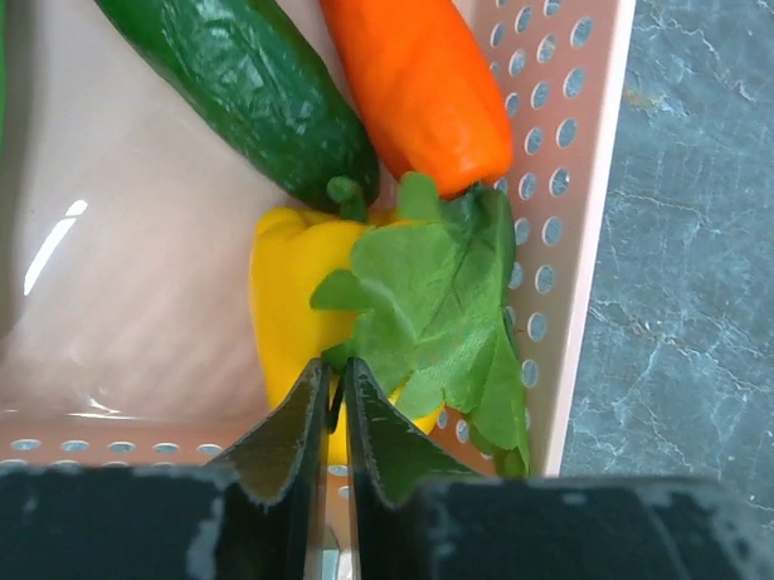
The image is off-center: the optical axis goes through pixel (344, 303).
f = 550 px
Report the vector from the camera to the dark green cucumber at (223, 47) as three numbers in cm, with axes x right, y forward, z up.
-3.7, 16.3, 7.7

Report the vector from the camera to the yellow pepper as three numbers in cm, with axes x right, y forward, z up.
-1.3, 16.8, 2.0

